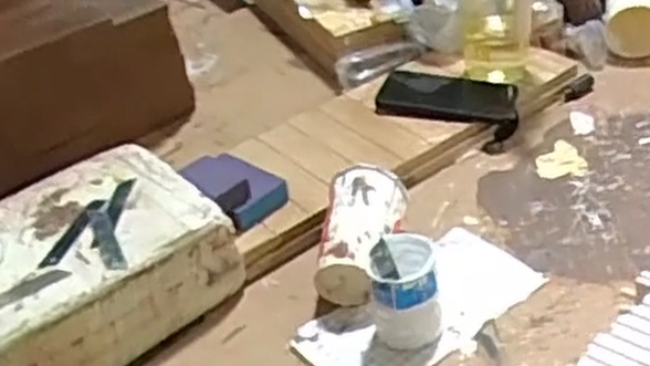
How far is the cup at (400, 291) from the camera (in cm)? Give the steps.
Edge pixels: (397, 232), (410, 349)
Physical span ≈ 10.8 cm
Apparent span = sqrt((410 - 397)^2 + (349 - 232)^2) = 118 px
Focal length ≈ 880 px
Depth = focal length * physical span / apparent span = 880 * 10.8 / 118 = 80.5 cm
